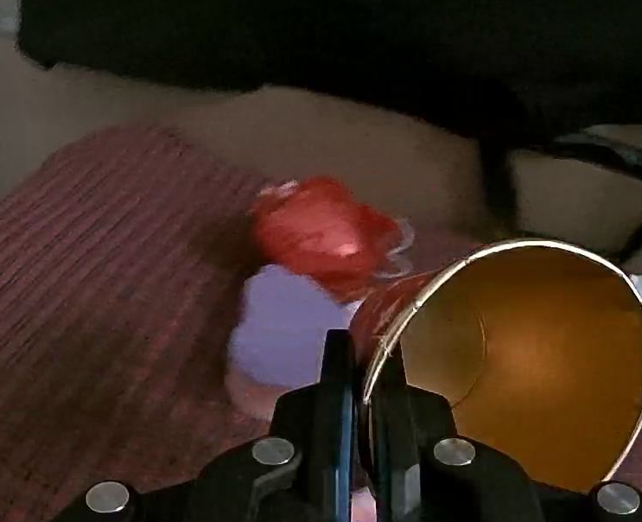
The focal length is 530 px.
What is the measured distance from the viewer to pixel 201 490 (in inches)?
2.82

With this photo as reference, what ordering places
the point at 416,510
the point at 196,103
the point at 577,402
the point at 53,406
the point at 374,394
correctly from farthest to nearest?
the point at 196,103
the point at 53,406
the point at 577,402
the point at 374,394
the point at 416,510

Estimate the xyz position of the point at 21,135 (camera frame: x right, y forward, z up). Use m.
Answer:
(-0.387, 0.589, 0.150)

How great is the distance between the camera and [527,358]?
13.4cm

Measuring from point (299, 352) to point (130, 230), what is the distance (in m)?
0.20

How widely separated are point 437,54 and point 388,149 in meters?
0.11

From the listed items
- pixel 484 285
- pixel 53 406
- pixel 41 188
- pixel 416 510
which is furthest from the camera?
pixel 41 188

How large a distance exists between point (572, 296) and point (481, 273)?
0.081 feet

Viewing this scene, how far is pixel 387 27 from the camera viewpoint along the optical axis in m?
0.39

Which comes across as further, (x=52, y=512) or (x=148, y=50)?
(x=148, y=50)

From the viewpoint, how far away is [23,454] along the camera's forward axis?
23.0 cm

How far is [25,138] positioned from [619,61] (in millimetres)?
662

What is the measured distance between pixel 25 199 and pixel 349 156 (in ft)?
0.98

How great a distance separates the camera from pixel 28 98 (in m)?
0.56

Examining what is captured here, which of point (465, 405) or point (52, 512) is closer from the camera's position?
point (465, 405)

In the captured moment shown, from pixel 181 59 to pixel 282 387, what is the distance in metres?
0.33

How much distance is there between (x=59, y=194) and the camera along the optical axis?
0.43 meters

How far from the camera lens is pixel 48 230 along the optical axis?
38.6cm

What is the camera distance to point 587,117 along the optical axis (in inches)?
15.67

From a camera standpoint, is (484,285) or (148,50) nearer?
(484,285)

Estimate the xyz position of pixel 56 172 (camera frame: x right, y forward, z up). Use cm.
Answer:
(-24.7, 44.7, 7.6)

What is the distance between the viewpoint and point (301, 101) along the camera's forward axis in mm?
473

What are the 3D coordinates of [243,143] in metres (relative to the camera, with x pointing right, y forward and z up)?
(-0.077, 0.509, 0.114)
